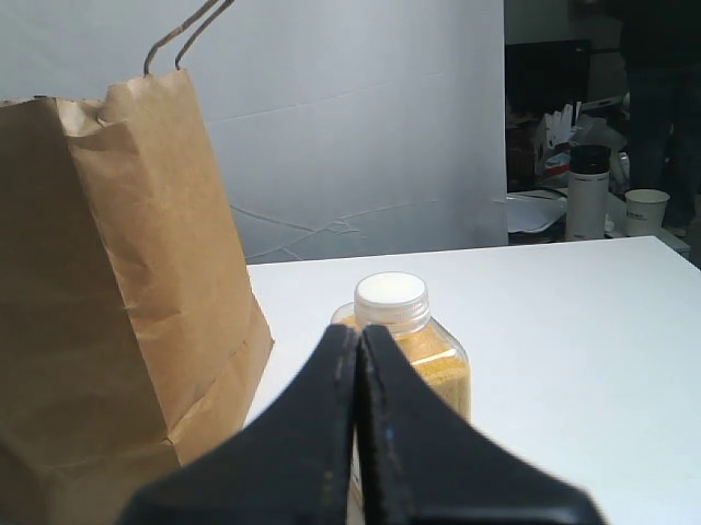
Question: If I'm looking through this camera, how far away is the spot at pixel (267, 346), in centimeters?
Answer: The spot at pixel (267, 346) sits about 53.3 centimeters away.

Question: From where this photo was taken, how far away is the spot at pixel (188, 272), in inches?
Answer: Estimated at 13.7 inches.

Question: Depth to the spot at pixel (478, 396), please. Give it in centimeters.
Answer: Estimated at 45.3 centimeters.

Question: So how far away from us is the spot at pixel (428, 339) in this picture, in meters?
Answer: Roughly 0.291 meters.

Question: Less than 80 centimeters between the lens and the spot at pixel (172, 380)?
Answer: yes

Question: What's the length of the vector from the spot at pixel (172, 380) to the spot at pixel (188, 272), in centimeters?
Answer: It's about 6.7 centimeters.

